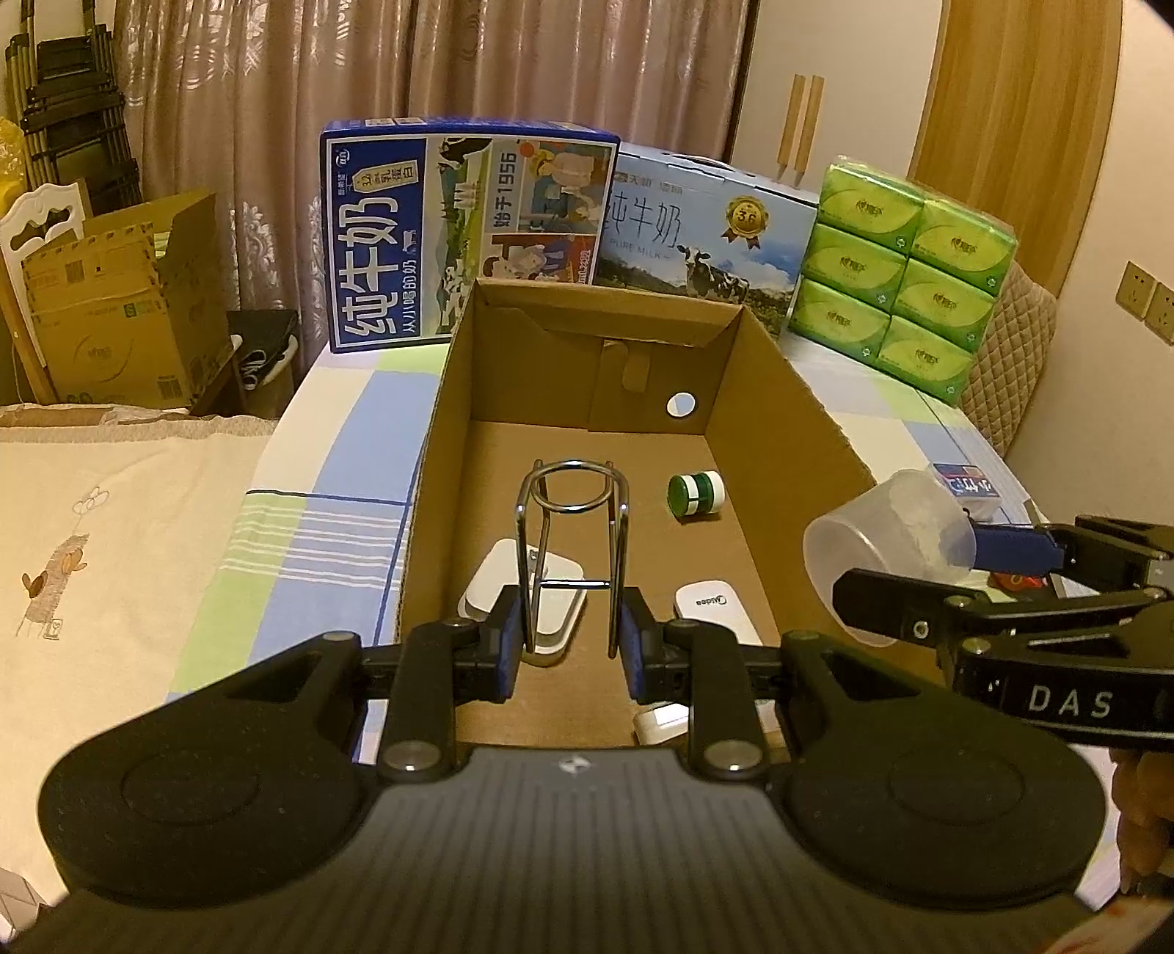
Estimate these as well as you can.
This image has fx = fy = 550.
Where is the green-and-white jar located with respect to the camera? Answer as x, y, z in millimetres, with axes x forward, y left, z up.
(380, -86, -21)
how far is the cup from the camera along each axis (x forward, y left, z up)? give three numbers in millimetres.
(156, -102, -26)
